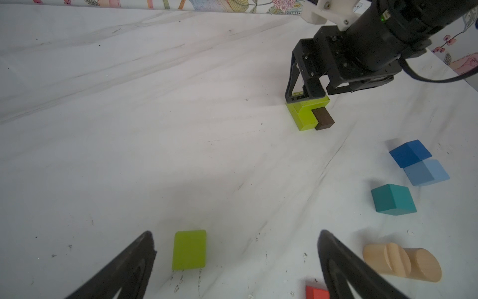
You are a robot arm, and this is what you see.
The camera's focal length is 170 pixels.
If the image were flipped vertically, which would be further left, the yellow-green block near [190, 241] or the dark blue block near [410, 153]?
the yellow-green block
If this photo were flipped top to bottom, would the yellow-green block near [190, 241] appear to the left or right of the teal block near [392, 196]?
left
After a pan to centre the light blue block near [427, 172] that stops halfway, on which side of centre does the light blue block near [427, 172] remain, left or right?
right
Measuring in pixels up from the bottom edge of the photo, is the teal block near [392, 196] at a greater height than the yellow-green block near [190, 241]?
yes
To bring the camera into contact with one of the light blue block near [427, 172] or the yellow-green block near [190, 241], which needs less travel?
the yellow-green block
